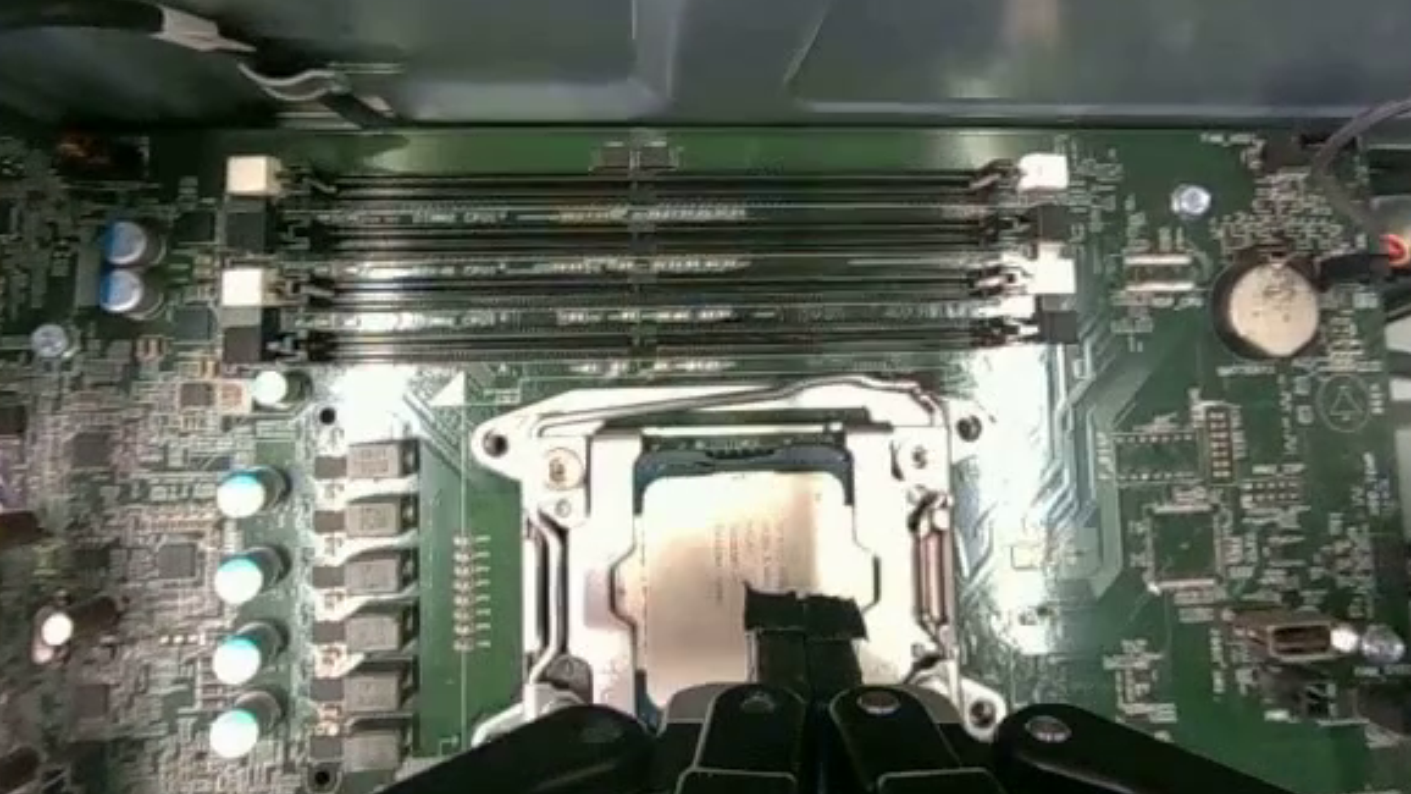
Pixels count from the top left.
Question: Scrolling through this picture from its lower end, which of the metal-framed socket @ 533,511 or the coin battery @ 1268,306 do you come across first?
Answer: the metal-framed socket

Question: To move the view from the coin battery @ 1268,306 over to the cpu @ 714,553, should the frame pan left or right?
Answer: left

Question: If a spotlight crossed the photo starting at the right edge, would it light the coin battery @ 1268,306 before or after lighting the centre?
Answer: before

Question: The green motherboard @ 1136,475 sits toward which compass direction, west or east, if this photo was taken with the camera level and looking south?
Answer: west

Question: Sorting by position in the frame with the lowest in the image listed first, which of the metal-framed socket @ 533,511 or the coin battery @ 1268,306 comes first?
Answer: the metal-framed socket

